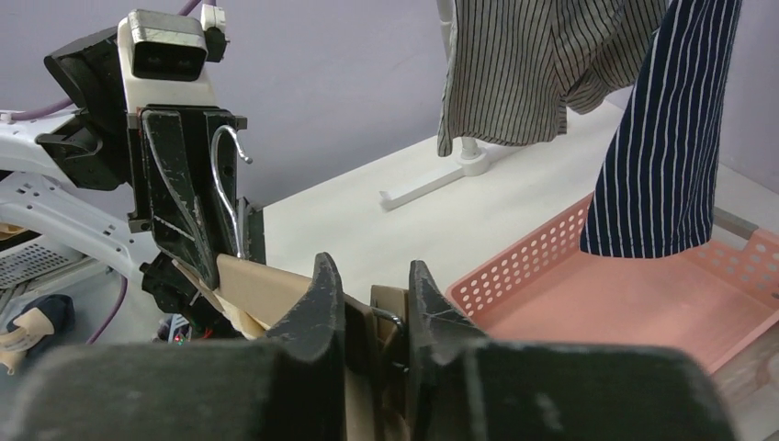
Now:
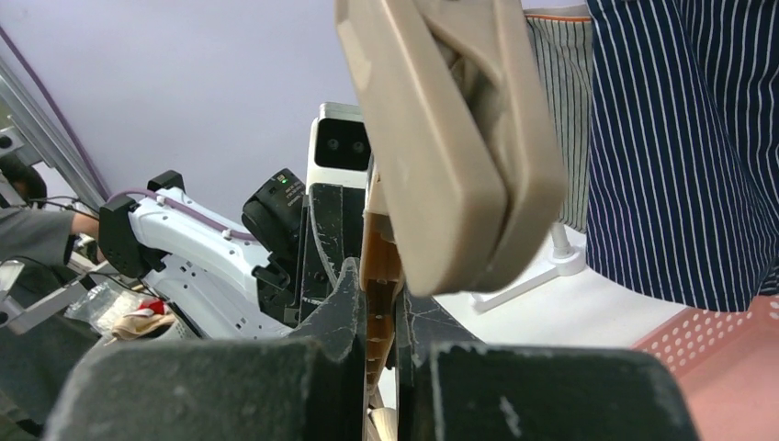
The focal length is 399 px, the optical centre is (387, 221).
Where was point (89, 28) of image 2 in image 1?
out of view
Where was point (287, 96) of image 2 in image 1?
out of view
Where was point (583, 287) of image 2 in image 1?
[487, 186]
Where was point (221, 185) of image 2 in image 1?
hidden
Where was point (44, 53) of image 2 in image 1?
out of view
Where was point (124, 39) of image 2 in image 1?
out of view
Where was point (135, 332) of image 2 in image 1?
[7, 231]
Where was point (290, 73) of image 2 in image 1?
out of view
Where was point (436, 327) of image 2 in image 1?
on the gripper
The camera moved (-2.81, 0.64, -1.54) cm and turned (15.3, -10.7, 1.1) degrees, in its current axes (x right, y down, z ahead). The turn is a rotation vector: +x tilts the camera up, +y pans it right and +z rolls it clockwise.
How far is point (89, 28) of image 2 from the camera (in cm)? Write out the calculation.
Match in image 1: out of view, so can't triangulate
Estimated depth ≈ 67.3 cm
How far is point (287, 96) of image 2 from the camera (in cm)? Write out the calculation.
Match in image 1: out of view, so can't triangulate
Estimated depth ≈ 74.3 cm
